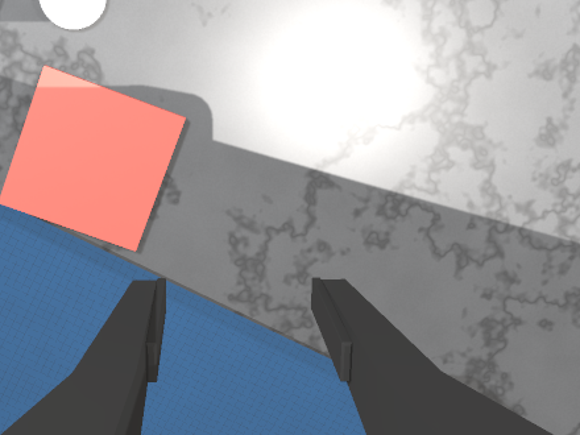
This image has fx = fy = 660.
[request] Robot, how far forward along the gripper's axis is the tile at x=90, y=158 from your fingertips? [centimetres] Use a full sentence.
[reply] The forward offset of the tile at x=90, y=158 from the gripper's fingertips along the gripper's pointing direction is 9.3 centimetres.
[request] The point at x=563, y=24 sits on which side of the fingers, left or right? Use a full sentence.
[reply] To center on the point at x=563, y=24, the arm must translate right.
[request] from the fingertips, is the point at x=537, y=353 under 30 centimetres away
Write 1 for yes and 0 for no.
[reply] 1
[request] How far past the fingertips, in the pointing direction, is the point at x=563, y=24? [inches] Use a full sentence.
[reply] Measured along the approach axis, the fingertips are short of the point at x=563, y=24 by 4.0 inches.
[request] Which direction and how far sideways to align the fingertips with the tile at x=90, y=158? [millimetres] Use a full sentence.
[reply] Measured left/right from the fingertips, the tile at x=90, y=158 sits 52 millimetres left.
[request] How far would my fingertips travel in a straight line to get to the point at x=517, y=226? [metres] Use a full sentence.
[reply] The straight-line distance between the gripper tips and the point at x=517, y=226 is 0.156 metres.
